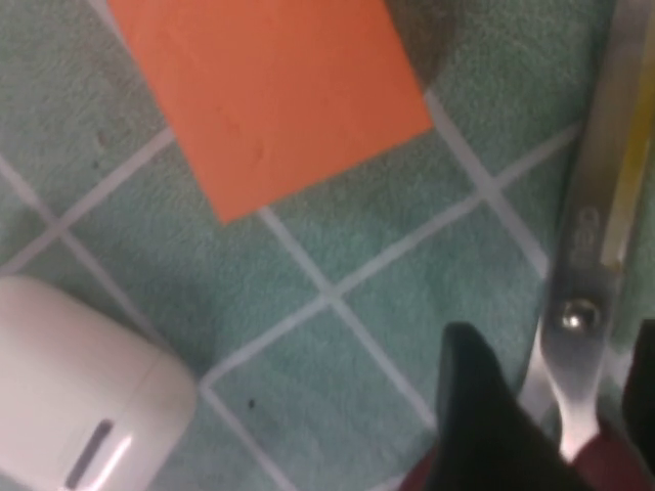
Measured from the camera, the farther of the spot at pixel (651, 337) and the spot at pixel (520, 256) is the spot at pixel (520, 256).
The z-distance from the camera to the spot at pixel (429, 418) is 17 centimetres.
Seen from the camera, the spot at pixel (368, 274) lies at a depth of 16 centimetres.
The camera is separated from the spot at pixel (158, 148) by 15 centimetres.
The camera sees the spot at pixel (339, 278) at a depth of 16 centimetres.
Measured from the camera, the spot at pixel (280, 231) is 16 centimetres away.
